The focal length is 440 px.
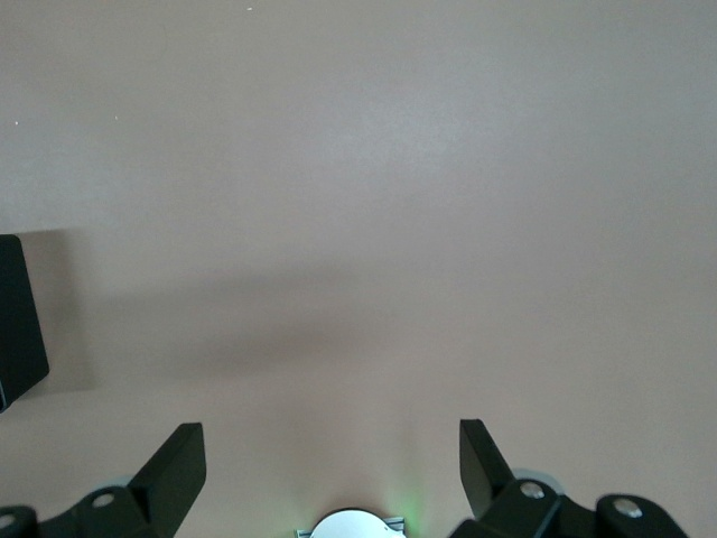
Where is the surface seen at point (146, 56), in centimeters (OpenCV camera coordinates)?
(-30.0, -29.8, 59.9)

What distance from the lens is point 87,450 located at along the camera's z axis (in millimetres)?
699

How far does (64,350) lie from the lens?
0.668 metres

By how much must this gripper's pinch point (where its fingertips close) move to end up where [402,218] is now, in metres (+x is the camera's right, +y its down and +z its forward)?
(0.073, -0.138, 0.484)

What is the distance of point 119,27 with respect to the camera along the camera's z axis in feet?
1.941

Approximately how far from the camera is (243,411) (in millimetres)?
695

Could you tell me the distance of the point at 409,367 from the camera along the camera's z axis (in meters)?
0.689

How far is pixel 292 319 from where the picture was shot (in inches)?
26.39

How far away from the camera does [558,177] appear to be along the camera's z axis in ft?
2.110

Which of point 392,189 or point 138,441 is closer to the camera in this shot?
point 392,189

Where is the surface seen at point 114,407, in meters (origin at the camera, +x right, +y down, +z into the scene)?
(-0.394, 0.218, 0.687)

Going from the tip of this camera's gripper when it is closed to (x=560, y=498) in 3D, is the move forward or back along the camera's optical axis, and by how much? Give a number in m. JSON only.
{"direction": "back", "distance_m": 0.060}

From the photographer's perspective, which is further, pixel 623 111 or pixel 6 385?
pixel 623 111

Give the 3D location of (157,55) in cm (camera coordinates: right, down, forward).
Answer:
(-28.4, -30.0, 59.9)

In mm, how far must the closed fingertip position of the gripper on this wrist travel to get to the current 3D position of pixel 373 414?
565

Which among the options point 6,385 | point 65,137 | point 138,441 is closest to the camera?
point 6,385

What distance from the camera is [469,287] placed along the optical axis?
0.669m

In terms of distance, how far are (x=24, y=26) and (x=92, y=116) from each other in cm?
13.9

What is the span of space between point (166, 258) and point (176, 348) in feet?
0.464

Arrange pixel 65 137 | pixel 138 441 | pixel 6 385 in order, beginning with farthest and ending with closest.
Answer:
pixel 138 441, pixel 65 137, pixel 6 385

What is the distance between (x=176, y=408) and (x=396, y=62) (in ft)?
2.052

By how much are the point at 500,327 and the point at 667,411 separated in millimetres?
326

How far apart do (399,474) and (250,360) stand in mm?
314

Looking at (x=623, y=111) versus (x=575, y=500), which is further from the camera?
(x=575, y=500)

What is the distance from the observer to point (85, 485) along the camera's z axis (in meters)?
0.709

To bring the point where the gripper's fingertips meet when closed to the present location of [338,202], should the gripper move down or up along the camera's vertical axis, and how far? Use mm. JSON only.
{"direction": "up", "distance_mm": 161}

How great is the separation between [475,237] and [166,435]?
1.917 feet
